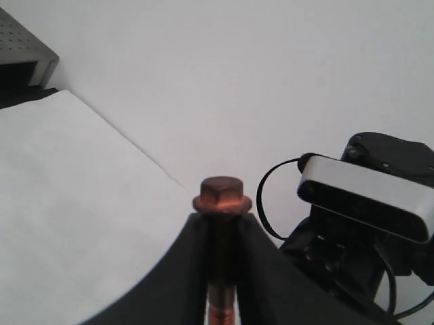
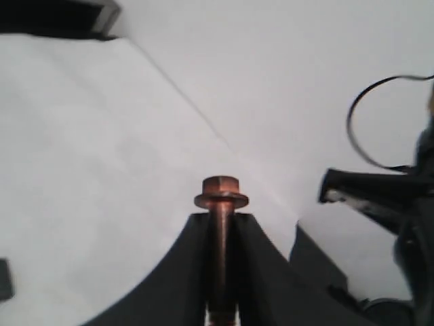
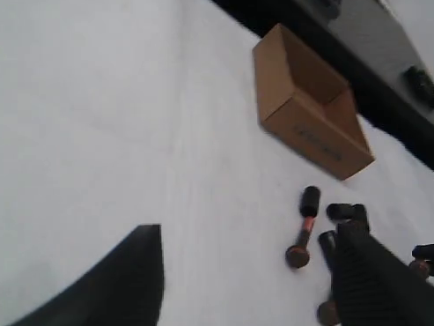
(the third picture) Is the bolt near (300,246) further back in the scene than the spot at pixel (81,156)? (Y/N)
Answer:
Y.
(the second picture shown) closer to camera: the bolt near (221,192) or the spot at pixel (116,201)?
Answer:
The bolt near (221,192).
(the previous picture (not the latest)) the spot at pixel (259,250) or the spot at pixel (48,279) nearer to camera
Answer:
The spot at pixel (259,250).
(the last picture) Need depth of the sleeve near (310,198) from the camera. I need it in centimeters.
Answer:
41.8 centimetres.
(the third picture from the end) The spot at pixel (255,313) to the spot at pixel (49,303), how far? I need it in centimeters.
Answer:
42.5 centimetres.
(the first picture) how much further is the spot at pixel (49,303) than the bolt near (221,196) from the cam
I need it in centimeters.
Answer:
30.3 centimetres.
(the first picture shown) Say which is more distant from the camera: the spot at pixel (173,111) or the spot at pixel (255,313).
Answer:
The spot at pixel (173,111).
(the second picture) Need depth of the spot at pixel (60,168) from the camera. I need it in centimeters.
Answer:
40.3 centimetres.
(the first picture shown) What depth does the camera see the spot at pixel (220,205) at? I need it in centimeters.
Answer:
10.5 centimetres.
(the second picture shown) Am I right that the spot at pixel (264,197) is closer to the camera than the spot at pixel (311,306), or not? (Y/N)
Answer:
N.
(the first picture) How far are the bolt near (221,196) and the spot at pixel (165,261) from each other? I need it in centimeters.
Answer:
2.8 centimetres.
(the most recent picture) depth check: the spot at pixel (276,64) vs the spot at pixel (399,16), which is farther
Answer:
The spot at pixel (399,16).
